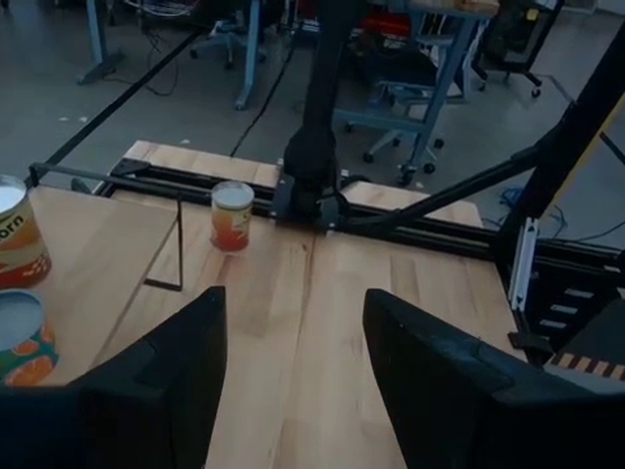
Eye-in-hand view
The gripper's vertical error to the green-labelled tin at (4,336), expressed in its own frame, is 132 millimetres down.
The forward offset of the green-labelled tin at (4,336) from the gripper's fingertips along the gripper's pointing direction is 188 millimetres.
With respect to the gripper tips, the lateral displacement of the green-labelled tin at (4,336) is 219 millimetres to the left.
